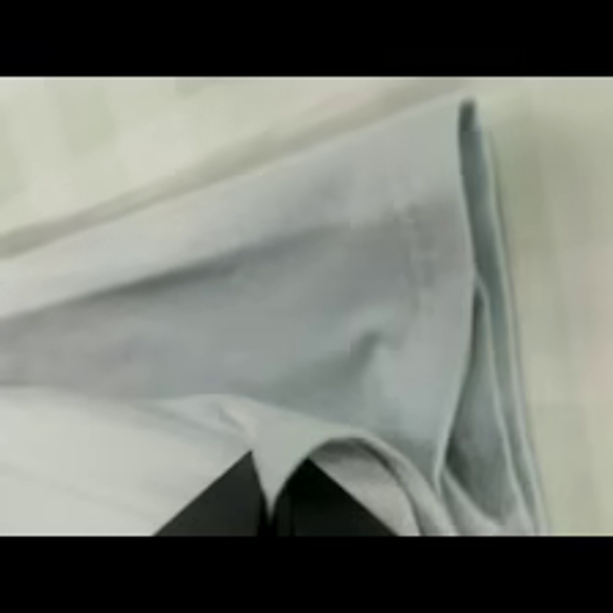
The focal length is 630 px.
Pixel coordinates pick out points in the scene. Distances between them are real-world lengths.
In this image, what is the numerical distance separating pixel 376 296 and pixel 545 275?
0.053 metres

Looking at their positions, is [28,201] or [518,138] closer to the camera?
[518,138]

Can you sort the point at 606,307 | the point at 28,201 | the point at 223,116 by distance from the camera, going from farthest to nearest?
the point at 28,201, the point at 223,116, the point at 606,307

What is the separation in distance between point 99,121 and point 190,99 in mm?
56

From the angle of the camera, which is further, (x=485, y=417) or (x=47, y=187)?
(x=47, y=187)

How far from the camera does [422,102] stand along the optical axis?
180 mm

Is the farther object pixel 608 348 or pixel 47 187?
pixel 47 187

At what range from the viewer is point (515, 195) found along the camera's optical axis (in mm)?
171

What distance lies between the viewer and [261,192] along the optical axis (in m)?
0.219

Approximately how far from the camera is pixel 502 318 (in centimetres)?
18.3

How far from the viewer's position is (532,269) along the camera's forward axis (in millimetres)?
173

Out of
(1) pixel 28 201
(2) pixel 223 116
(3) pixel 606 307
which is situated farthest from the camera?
(1) pixel 28 201

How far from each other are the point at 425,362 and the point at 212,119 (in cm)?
11.7

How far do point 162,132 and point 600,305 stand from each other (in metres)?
0.170

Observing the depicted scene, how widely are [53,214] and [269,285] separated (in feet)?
0.460

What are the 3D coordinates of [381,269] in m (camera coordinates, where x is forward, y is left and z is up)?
(0.202, -0.037, 0.023)

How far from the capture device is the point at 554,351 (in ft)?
0.578

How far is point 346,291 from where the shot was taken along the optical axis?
211 mm

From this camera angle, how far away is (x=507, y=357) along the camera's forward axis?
7.26 inches

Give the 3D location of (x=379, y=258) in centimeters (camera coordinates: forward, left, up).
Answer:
(20.2, -3.6, 2.6)

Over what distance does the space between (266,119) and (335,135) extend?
0.091ft

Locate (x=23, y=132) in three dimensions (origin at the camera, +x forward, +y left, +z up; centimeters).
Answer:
(30.7, 11.9, 10.2)

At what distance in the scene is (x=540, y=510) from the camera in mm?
191
